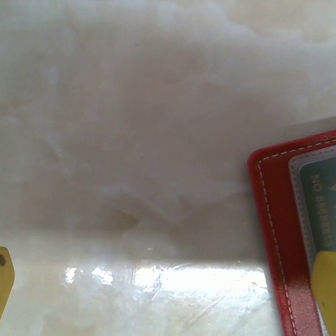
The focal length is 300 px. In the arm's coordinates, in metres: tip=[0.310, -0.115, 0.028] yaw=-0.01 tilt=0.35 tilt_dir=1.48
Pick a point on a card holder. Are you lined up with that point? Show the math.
Card holder: at (276, 221)
Going straight down, the gripper lands at: (161, 243)
Offset right in the image ≈ 0.039 m
Offset up in the image ≈ 0.010 m
Image right, in the arm's axes = (cos(yaw), sin(yaw)) = (cos(-0.01), sin(-0.01)) = (1.000, -0.010)
Image up, in the arm's axes = (-sin(yaw), cos(yaw)) = (0.010, 1.000)
Move = offset right · image right + offset up · image up = 0.039 · (1.000, -0.010) + 0.010 · (0.010, 1.000) = (0.039, 0.010) m
Goal = tip + move = (0.310, -0.115) + (0.039, 0.010) = (0.349, -0.105) m
Length of the move = √(0.039² + 0.010²) = 0.040 m
Lined up (within 0.02 m)? 0.040 ≥ 0.02, so no
